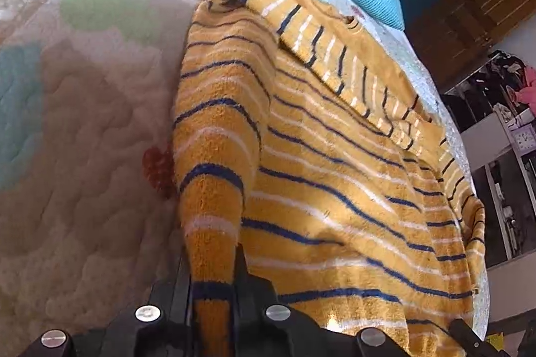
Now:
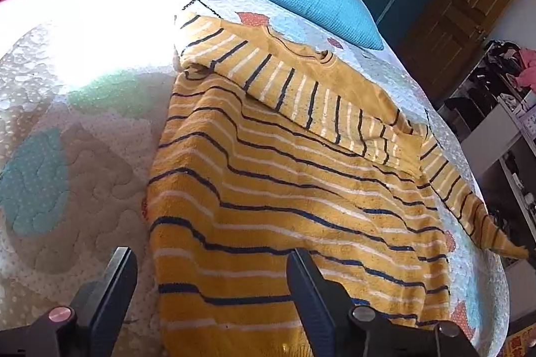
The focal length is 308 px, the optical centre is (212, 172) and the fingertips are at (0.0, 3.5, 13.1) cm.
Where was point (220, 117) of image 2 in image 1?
[259, 53]
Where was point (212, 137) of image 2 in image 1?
[256, 72]
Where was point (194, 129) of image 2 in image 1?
[234, 57]
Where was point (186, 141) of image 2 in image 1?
[227, 69]
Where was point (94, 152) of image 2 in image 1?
[83, 80]
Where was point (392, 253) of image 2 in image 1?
[410, 252]
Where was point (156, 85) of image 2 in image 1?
[170, 11]
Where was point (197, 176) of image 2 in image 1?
[246, 115]
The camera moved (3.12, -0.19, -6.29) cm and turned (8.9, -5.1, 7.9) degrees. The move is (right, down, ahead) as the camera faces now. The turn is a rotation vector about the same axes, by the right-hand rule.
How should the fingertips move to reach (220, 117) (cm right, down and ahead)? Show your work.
In image 1: (259, 53)
Lens distortion: small
Corrected for the turn = (259, 53) rotated by (-8.9, 5.1, -7.9) degrees = (271, 97)
Parallax in x = 271 − 220 = 51 px
Pixels from centre = 271 − 212 = 59 px
Depth = (focal length × move right − pixels from centre × move ahead) ÷ parallax = (308 × 3.12 − 59 × (-6.29)) ÷ 51 = (960.96 − (-371.11)) ÷ 51 = 1332.07 ÷ 51 = 26.1 cm
Right of the camera = (x − centre x) × depth ÷ focal length = (220 − 212) × 26.1 ÷ 308 = 0.7 cm
Down from the camera = (y − centre y) × depth ÷ focal length = (117 − 172) × 26.1 ÷ 308 = -4.7 cm
Offset = (right, down, depth) − fingertips = (0.7, -4.7, 26.1) − (0.0, 3.5, 13.1) = (0.7, -8.2, 13.0) cm
Between the fingers? no
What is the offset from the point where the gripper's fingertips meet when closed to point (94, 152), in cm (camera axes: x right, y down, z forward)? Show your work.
In image 1: (83, 80)
Lens distortion: too large to triangulate
Depth by eye ≈ 23.6 cm
Right of the camera ≈ -9.5 cm
Down from the camera ≈ -1.6 cm
Offset = (right, down, depth) − fingertips = (-9.5, -1.6, 23.6) − (0.0, 3.5, 13.1) = (-9.5, -5.1, 10.5) cm
Between the fingers? no
